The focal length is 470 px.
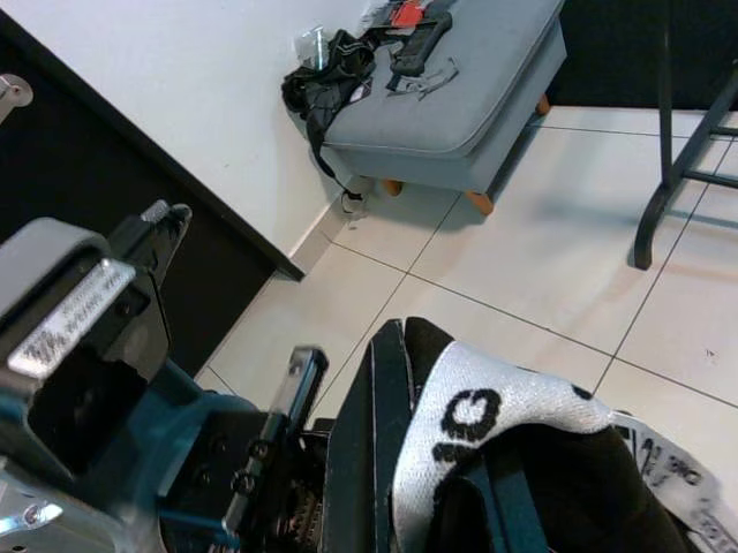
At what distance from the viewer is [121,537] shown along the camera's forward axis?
132 millimetres

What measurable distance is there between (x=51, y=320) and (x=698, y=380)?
958 millimetres

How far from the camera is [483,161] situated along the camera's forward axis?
3.172 ft

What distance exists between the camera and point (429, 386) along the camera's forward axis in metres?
0.07

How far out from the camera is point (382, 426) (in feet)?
0.22

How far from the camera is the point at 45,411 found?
0.10 meters

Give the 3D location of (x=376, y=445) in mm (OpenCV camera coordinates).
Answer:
(1, 25, 66)

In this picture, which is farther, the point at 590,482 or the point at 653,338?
the point at 653,338

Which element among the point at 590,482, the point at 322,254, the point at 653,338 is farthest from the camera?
the point at 322,254

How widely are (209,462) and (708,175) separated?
1005 mm

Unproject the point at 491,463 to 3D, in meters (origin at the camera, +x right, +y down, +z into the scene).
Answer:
(0.017, 0.027, 0.063)

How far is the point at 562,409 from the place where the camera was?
0.214 feet

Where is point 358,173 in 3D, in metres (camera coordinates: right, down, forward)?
(-0.031, -0.267, 1.347)

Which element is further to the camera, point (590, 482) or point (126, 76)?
point (126, 76)

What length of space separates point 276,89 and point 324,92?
13.2 centimetres

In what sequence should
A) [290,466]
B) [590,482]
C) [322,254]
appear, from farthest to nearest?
[322,254] > [290,466] > [590,482]

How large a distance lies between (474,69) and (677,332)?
2.171 feet

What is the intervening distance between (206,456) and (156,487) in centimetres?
1.7

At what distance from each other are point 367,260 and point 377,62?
1.745 feet

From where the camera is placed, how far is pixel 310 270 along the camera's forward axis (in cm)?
144.5

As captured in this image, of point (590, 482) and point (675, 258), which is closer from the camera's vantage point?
point (590, 482)

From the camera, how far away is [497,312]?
1045mm

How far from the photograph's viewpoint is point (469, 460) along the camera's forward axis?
0.202 ft
